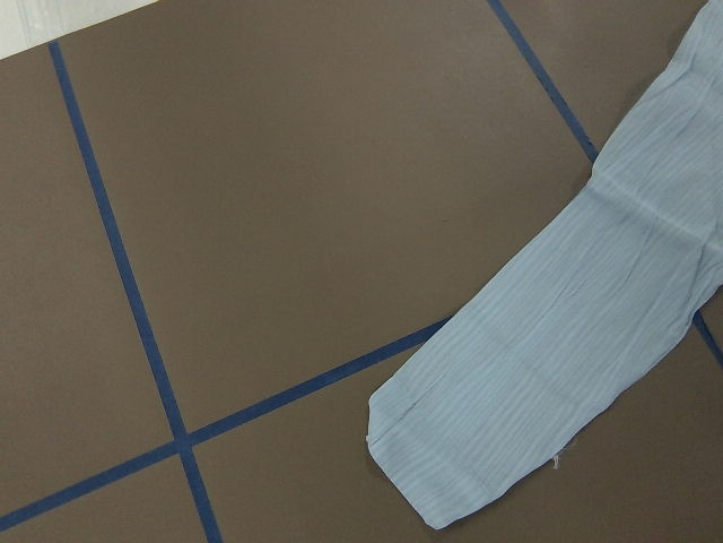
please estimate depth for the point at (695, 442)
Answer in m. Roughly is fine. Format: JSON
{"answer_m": 0.39}

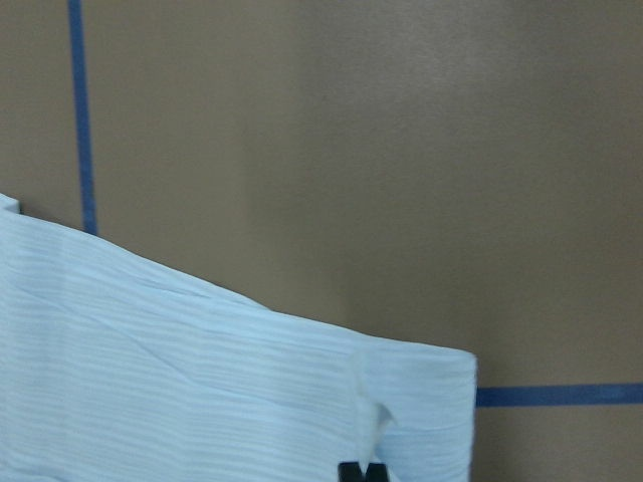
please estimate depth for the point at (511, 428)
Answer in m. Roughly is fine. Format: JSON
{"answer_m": 0.23}

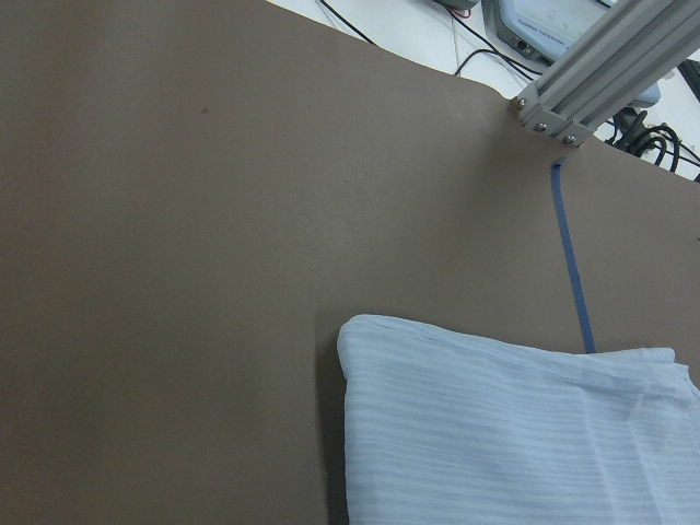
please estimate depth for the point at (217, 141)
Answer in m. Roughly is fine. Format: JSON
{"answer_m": 0.29}

